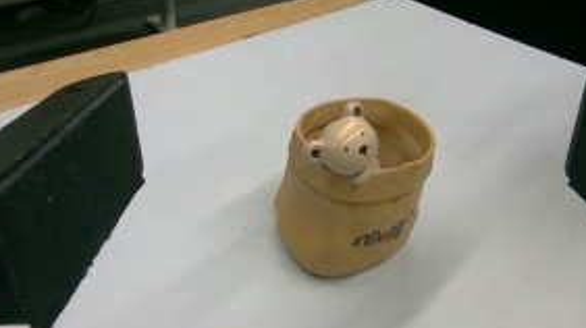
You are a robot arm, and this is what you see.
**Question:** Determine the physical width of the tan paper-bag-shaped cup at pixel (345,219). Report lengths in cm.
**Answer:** Something like 7.4 centimetres.

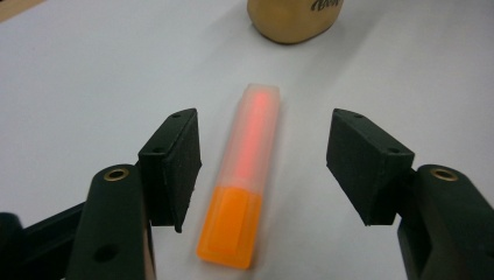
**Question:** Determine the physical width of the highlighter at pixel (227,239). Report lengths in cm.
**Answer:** Something like 2.5 centimetres.

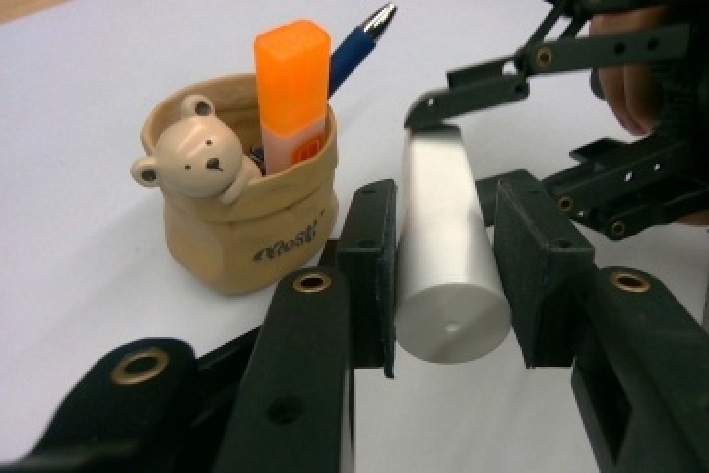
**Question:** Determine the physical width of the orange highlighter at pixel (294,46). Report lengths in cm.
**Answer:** Something like 2.5 centimetres.

